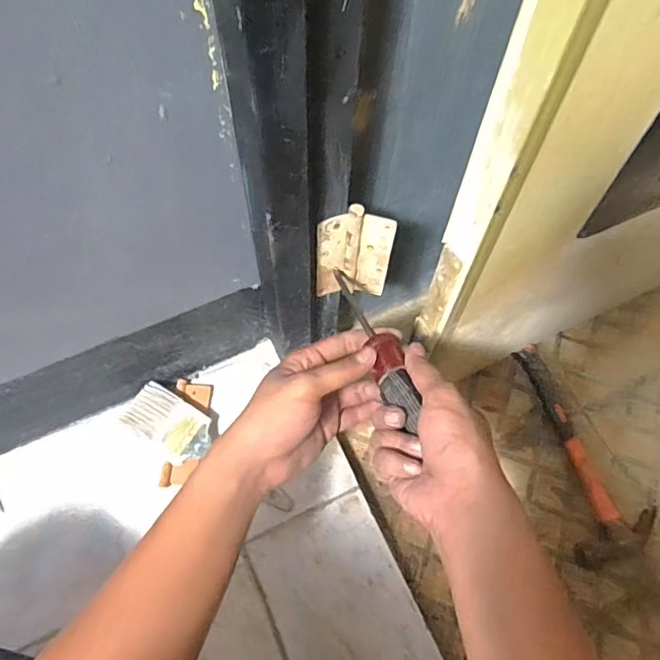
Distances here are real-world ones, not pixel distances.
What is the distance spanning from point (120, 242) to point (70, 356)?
172mm

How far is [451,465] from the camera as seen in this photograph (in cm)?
33.6

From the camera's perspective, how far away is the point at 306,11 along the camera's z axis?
0.256m

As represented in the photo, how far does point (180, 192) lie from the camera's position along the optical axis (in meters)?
0.369

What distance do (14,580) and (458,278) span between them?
21.07 inches

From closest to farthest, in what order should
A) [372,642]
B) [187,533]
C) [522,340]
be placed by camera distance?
[187,533] → [372,642] → [522,340]

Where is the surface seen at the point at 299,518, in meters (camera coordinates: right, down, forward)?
(-0.033, 0.206, 0.555)

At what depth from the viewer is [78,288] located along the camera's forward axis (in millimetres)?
414

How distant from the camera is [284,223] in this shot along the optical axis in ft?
1.259

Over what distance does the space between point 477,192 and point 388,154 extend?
111 millimetres

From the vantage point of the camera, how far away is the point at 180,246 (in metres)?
0.419

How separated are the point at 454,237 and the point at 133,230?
0.804 feet

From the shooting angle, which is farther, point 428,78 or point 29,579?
point 29,579

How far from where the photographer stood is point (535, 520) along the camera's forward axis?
593 millimetres

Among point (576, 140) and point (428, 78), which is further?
point (428, 78)

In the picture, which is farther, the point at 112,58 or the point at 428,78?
the point at 428,78

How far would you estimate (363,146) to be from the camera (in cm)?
41.4

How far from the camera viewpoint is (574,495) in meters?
0.590

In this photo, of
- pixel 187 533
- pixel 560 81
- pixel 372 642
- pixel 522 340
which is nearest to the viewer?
pixel 560 81

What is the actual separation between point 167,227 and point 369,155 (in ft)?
0.581

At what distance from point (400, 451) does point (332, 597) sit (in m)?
0.239

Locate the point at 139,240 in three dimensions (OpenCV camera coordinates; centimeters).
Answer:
(-14.4, -6.8, 38.7)

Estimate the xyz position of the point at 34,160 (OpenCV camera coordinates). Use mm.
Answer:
(-177, -102, 305)
